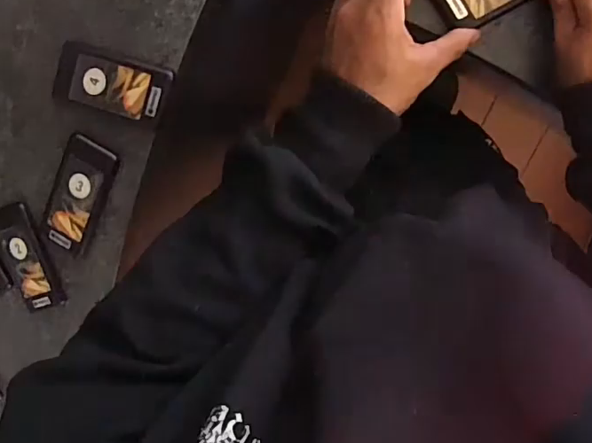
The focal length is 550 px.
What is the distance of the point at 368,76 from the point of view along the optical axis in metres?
0.320

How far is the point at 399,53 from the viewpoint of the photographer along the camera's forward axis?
0.316m

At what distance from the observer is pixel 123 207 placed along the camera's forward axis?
428mm

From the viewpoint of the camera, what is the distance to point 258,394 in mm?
246

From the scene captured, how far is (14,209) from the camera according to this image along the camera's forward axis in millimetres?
434

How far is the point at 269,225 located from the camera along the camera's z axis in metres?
0.338

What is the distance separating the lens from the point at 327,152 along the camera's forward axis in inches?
13.39

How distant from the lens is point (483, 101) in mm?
1138

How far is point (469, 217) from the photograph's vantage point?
0.299m
